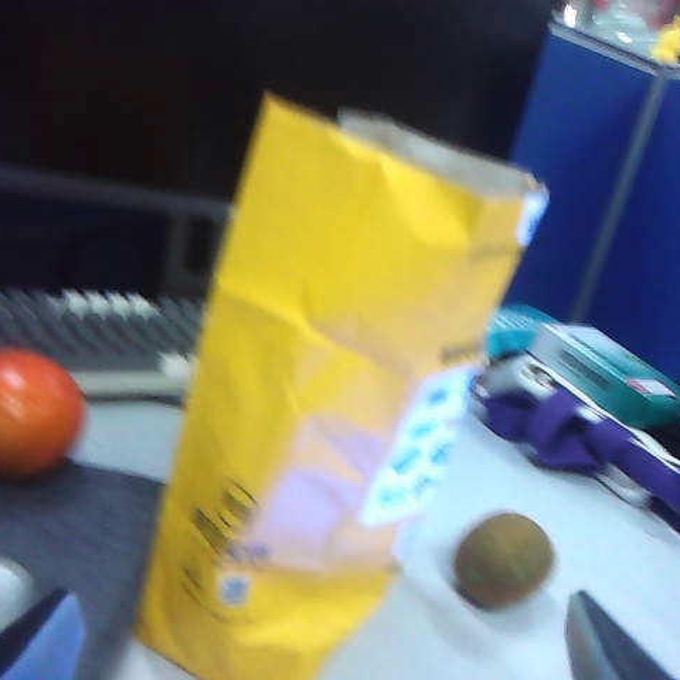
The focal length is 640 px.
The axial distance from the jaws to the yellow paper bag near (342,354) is 156 millimeters.
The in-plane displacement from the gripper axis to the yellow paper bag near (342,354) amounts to 8 millimeters to the left and 49 millimeters down.
